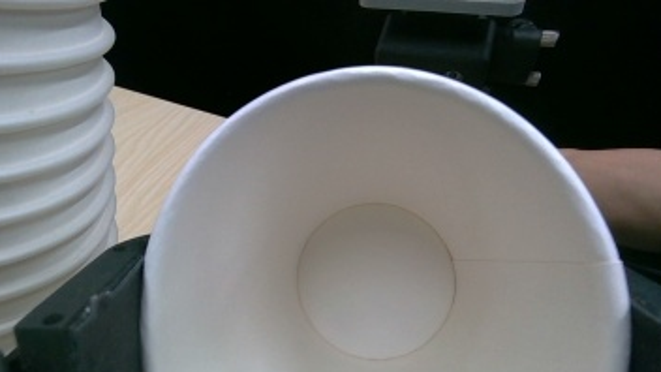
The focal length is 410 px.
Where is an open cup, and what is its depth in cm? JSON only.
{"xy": [376, 282], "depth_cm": 10.3}
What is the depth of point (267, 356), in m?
0.10
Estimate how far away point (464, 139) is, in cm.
7.2
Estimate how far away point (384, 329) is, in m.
0.10
